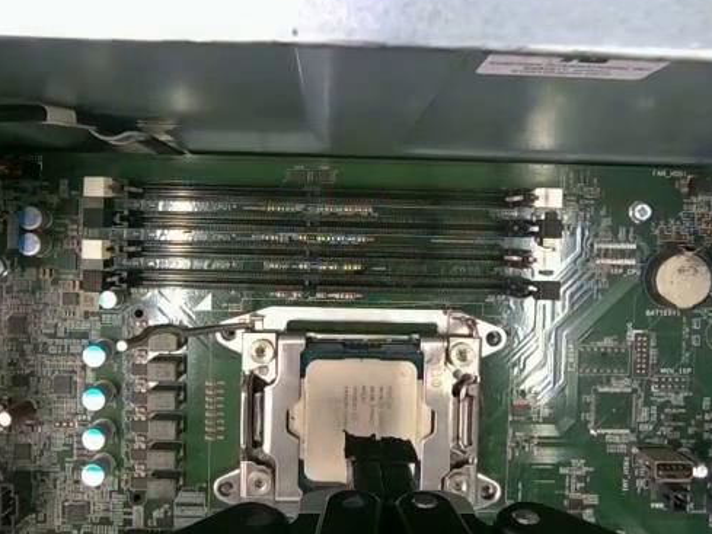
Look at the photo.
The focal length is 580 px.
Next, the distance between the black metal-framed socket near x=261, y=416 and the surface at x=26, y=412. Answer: My estimate is 8.3 cm.
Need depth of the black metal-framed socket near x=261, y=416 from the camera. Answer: I'd estimate 20.4 cm.
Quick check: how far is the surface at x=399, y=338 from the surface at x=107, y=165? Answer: About 12.1 cm.
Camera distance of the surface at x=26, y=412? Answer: That's 20.2 cm.
